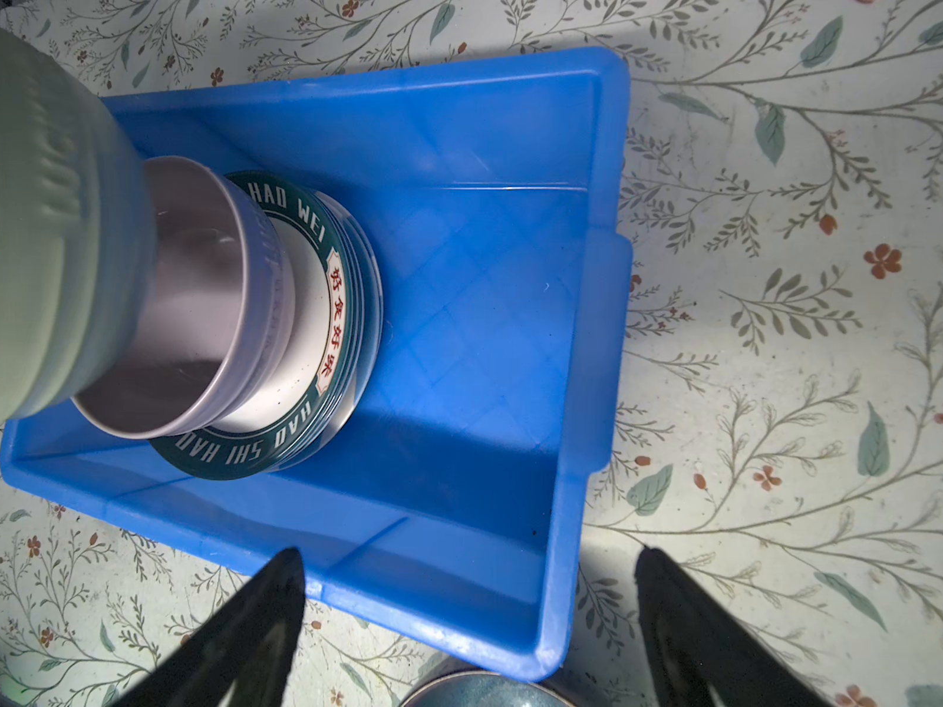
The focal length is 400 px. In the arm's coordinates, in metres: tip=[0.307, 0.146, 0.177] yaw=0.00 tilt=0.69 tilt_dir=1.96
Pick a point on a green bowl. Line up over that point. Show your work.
Green bowl: at (43, 261)
Where the gripper would land: (544, 475)
Offset right in the image ≈ -0.151 m
Offset up in the image ≈ 0.083 m
Image right, in the arm's axes = (cos(yaw), sin(yaw)) = (cos(0.00), sin(0.00)) = (1.000, 0.000)
Image up, in the arm's axes = (-sin(yaw), cos(yaw)) = (0.000, 1.000)
Move = offset right · image right + offset up · image up = -0.151 · (1.000, 0.000) + 0.083 · (0.000, 1.000) = (-0.151, 0.083) m
Goal = tip + move = (0.307, 0.146) + (-0.151, 0.083) = (0.156, 0.229) m
Distance to move = √((-0.151)² + 0.083²) = 0.172 m
Lined up before the move (within 0.02 m)? 0.172 ≥ 0.02, so no
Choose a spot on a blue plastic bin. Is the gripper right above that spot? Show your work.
Blue plastic bin: at (471, 158)
Where the gripper would land: (544, 475)
Offset right in the image ≈ -0.035 m
Offset up in the image ≈ 0.182 m
Image right, in the arm's axes = (cos(yaw), sin(yaw)) = (cos(0.00), sin(0.00)) = (1.000, 0.000)
Image up, in the arm's axes = (-sin(yaw), cos(yaw)) = (0.000, 1.000)
Move = offset right · image right + offset up · image up = -0.035 · (1.000, 0.000) + 0.182 · (0.000, 1.000) = (-0.035, 0.182) m
Goal = tip + move = (0.307, 0.146) + (-0.035, 0.182) = (0.272, 0.328) m
Distance to move = √((-0.035)² + 0.182²) = 0.185 m
Lined up (within 0.02 m)? 0.185 ≥ 0.02, so no
